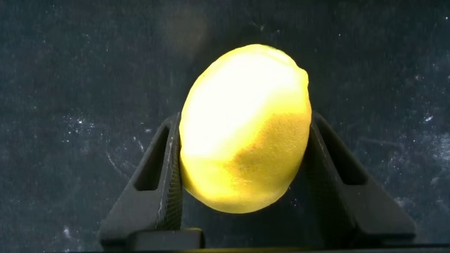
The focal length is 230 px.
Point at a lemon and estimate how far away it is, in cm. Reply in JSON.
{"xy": [246, 114], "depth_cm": 8.2}
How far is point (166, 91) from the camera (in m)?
0.132
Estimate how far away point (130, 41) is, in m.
0.126
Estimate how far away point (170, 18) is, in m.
0.123
